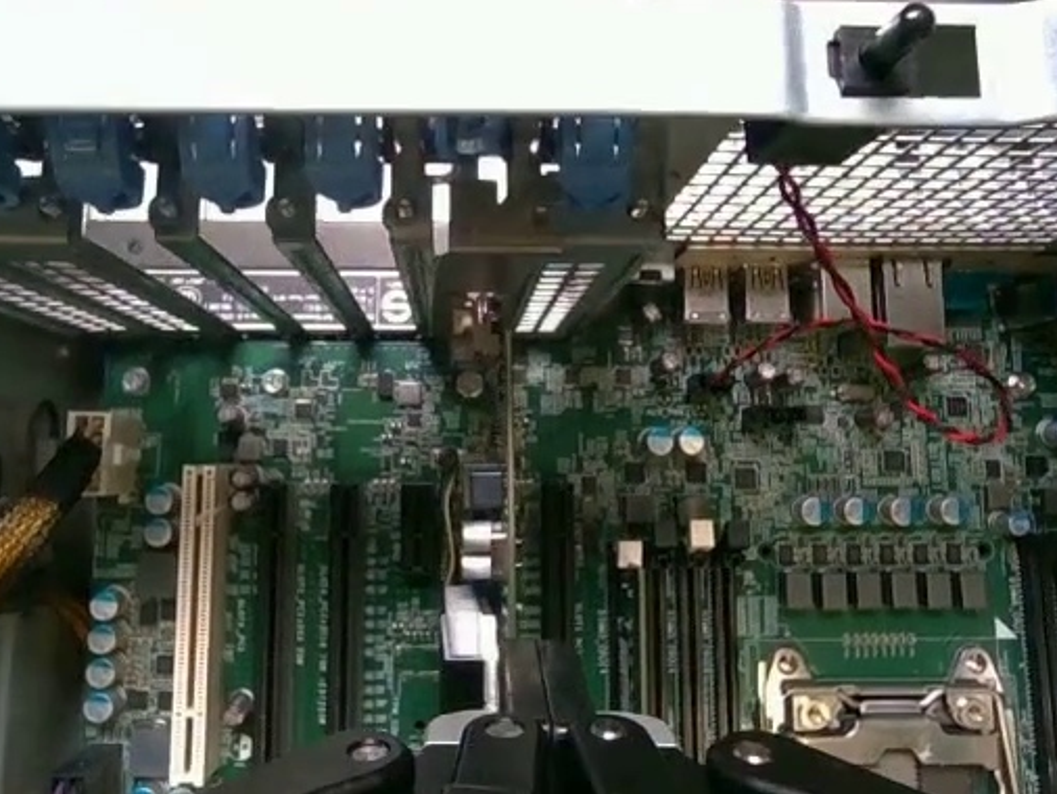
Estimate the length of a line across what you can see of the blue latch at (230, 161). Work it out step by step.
True size ≈ 1.2 cm
Opposite edges: (183, 168), (262, 157)
Size in the image = √((262 - 183)² + (168 - 157)²) = 80 px
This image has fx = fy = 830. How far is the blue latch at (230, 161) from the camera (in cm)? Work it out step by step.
Distance = focal length · true size / size in the image = 830 · 1.2 / 80 = 12.4 cm
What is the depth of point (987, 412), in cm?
25.2
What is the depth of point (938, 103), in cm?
10.5
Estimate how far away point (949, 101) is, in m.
0.105
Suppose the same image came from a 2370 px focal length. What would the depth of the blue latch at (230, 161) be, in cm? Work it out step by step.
Distance = focal length · true size / size in the image = 2370 · 1.2 / 80 = 35.5 cm
